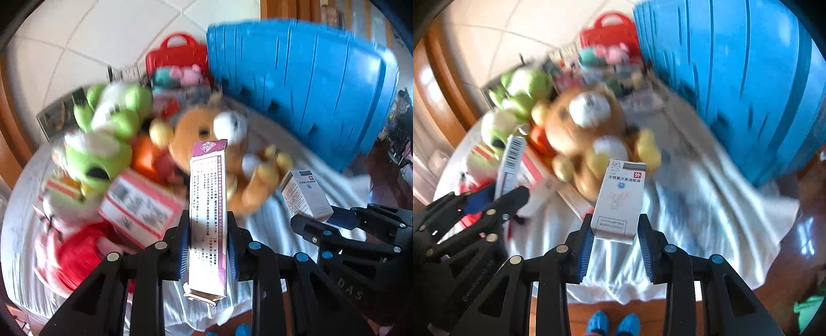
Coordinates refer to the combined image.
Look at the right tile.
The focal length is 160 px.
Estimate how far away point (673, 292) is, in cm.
4.7
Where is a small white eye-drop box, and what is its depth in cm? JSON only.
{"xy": [620, 196], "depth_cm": 11.3}
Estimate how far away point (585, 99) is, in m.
0.156
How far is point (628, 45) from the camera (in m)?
0.465
